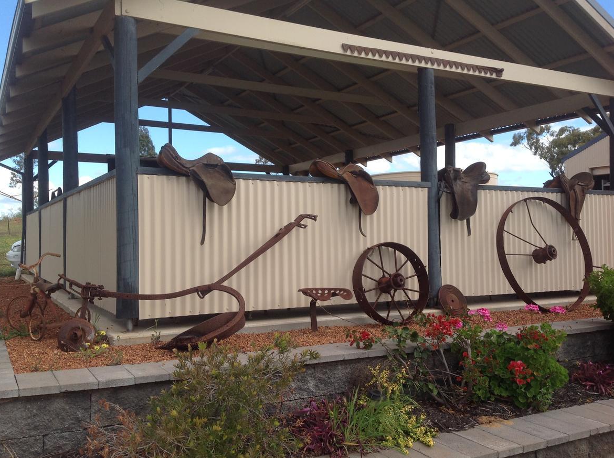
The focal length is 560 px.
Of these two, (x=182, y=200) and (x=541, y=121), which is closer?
(x=182, y=200)

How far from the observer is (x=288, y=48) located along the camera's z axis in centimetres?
631

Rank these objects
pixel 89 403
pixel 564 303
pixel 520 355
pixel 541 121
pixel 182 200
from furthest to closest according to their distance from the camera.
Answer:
pixel 541 121, pixel 564 303, pixel 182 200, pixel 520 355, pixel 89 403

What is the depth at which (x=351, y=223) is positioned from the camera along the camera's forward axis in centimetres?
638

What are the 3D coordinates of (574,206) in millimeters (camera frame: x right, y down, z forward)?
(3884, -324, 8141)

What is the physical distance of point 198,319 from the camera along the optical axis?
5796 mm

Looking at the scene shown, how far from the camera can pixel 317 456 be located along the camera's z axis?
11.5ft

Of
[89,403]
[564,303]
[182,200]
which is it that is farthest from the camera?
[564,303]

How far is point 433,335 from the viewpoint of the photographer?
14.9ft

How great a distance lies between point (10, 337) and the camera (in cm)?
537

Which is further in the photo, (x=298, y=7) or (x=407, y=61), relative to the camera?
(x=298, y=7)

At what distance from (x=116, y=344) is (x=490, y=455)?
10.3ft

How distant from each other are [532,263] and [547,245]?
363 millimetres

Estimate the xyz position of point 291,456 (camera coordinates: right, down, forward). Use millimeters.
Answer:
(-94, 1383, 3397)

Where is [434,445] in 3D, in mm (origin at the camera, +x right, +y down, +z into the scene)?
(848, 1446, 3736)

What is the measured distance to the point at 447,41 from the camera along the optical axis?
914 centimetres

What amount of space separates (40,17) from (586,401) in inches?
243

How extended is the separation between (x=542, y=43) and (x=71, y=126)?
7.37 meters

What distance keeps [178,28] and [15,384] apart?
3809mm

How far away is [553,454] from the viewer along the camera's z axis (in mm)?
3902

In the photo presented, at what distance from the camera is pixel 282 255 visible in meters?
5.95

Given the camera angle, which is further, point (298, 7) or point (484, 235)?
point (298, 7)

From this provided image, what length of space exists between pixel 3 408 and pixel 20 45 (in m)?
4.51
